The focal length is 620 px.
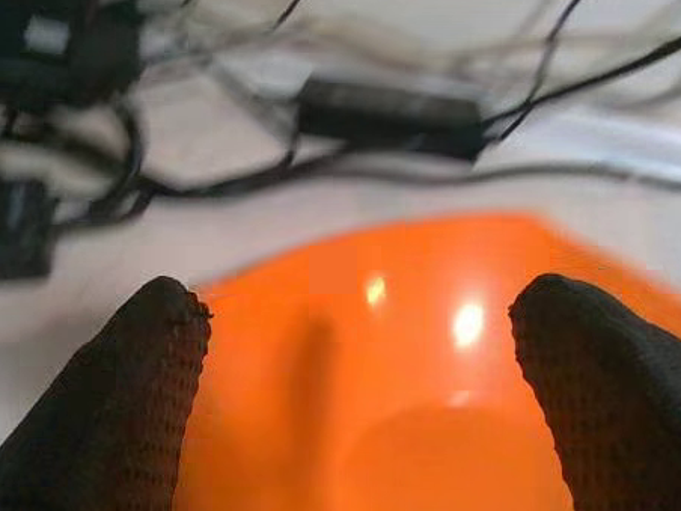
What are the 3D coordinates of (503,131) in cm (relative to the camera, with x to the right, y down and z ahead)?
(11.7, -8.8, 44.6)

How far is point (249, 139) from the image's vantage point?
15.65 inches

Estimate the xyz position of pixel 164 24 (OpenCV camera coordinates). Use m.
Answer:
(-0.139, -0.181, 0.476)

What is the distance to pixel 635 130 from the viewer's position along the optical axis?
0.454 metres

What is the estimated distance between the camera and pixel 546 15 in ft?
1.477

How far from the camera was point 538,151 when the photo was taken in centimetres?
44.0

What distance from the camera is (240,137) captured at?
0.397 metres

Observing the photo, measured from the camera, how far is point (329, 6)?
0.486m

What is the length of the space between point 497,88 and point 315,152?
16.2cm

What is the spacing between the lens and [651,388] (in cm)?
6.8

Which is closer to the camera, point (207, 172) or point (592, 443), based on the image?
point (592, 443)

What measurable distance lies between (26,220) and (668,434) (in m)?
0.283

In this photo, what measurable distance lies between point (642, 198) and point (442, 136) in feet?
0.463

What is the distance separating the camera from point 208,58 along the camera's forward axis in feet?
1.504

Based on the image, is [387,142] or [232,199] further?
[387,142]

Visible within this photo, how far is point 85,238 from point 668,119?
16.69 inches

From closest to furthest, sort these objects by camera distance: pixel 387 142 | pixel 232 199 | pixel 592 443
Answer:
pixel 592 443 → pixel 232 199 → pixel 387 142

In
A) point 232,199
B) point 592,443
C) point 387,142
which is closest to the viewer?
point 592,443

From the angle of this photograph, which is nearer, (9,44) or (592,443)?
(592,443)

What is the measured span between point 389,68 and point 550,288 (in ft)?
1.282

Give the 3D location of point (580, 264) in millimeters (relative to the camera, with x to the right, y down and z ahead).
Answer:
(90, 4, 234)

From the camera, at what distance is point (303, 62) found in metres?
0.456

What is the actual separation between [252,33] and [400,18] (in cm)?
11.5
